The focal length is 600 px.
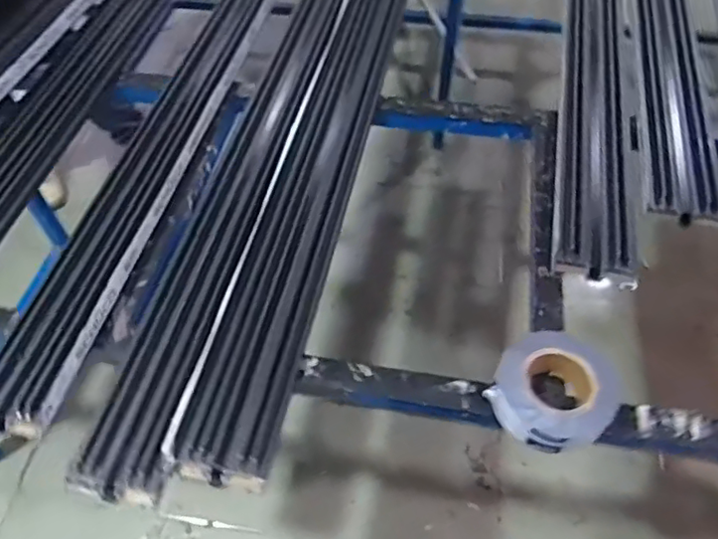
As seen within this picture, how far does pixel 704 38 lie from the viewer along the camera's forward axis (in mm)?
1222

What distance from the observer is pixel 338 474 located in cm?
156.0

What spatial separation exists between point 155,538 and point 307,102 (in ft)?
3.64

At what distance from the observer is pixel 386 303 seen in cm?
184.9

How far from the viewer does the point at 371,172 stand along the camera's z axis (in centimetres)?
221.5

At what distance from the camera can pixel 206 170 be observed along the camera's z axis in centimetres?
108.1

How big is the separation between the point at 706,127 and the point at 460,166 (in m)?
1.21

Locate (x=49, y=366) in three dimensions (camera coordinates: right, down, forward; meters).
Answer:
(-0.415, 0.130, 0.792)

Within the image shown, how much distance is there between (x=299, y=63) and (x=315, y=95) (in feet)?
0.42

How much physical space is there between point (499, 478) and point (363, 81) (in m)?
1.04

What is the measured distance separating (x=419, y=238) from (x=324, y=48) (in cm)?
103.0

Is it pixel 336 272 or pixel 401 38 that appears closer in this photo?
pixel 336 272

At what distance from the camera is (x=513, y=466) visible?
60.93 inches

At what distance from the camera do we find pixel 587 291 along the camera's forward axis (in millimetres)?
1897

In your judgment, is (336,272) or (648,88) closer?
(648,88)

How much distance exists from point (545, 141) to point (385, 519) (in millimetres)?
968

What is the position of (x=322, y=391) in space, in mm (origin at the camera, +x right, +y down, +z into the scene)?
(-50, 165, 814)

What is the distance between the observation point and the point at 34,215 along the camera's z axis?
1619 mm

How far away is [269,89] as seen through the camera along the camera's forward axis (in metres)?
1.18

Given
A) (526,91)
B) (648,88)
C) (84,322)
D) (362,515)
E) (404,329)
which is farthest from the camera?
(526,91)

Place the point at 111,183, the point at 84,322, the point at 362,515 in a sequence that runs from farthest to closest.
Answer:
the point at 362,515 → the point at 111,183 → the point at 84,322

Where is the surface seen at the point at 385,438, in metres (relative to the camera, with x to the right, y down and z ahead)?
(0.073, 0.464, 1.656)
